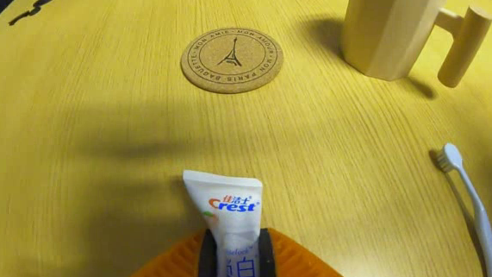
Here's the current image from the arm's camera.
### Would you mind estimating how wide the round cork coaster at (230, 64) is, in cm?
8.7 cm

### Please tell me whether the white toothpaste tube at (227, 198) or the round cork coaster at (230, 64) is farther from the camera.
the round cork coaster

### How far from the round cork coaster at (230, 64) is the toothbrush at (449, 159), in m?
0.192 m

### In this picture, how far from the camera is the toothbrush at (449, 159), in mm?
152 mm

